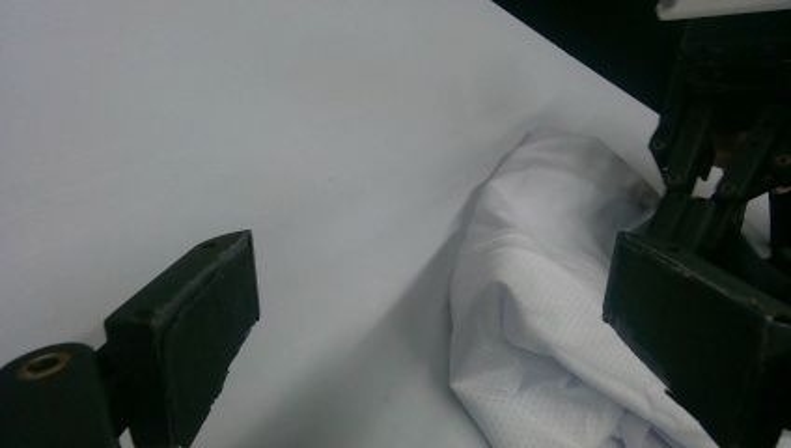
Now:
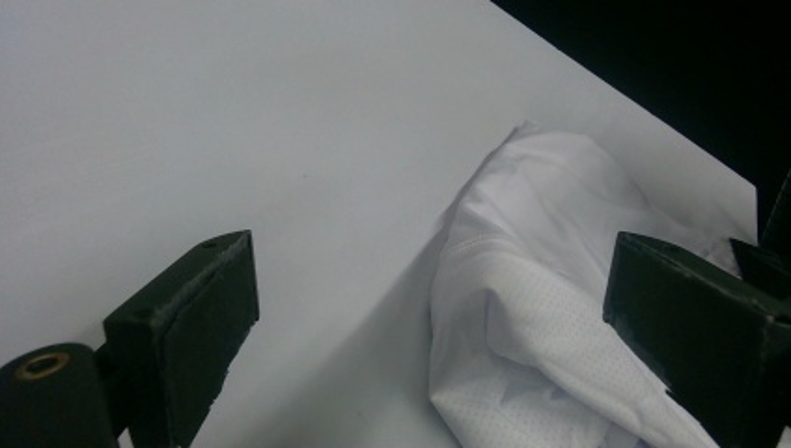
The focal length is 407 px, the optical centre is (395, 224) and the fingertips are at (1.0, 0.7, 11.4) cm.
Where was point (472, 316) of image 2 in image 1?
[489, 308]
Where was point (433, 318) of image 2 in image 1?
[453, 310]
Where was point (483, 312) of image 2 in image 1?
[498, 304]
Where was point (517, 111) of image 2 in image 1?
[528, 116]
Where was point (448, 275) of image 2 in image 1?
[466, 270]
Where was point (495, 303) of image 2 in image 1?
[509, 296]
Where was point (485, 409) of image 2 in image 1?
[504, 397]
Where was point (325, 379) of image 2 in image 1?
[352, 367]
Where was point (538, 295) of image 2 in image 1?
[548, 289]
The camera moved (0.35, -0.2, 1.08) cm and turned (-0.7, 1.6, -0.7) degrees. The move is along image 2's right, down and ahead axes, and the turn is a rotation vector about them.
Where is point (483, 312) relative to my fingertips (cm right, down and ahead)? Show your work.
Same point in image 1: (498, 304)
Lens distortion: small
Corrected for the turn = (498, 304) rotated by (0.7, -1.6, 0.7) degrees = (485, 300)
Parallax in y = 300 - 312 = -12 px
Pixels from centre = 300 - 224 = 76 px
Depth = (focal length * move down - pixels from centre * move ahead) / parallax = (407 * (-0.2) - 76 * 1.08) / (-12) = (-81.4 - 82.08) / (-12) = -163.48 / (-12) = 13.6 cm
Right of the camera = (x - centre x) * depth / focal length = (483 - 395) * 13.6 / 407 = 2.9 cm
Down from the camera = (y - centre y) * depth / focal length = (312 - 224) * 13.6 / 407 = 2.9 cm
From the fingertips = (right, down, depth) - fingertips = (2.9, 2.9, 13.6) - (1.0, 0.7, 11.4) = (1.9, 2.2, 2.2) cm
Would closing now pinch that exact spot? no
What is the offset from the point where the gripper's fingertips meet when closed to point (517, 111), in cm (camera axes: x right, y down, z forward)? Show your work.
Same point in image 1: (528, 116)
Lens distortion: small
Corrected for the turn = (528, 116) rotated by (0.7, -1.6, 0.7) degrees = (517, 113)
Parallax in y = 113 - 111 = 2 px, too small to triangulate
Depth ~ 30.7 cm
Right of the camera = (x - centre x) * depth / focal length = (517 - 395) * 30.7 / 407 = 9.2 cm
Down from the camera = (y - centre y) * depth / focal length = (111 - 224) * 30.7 / 407 = -8.5 cm
From the fingertips = (right, down, depth) - fingertips = (9.2, -8.5, 30.7) - (1.0, 0.7, 11.4) = (8.2, -9.2, 19.3) cm
Would closing now pinch that exact spot? no
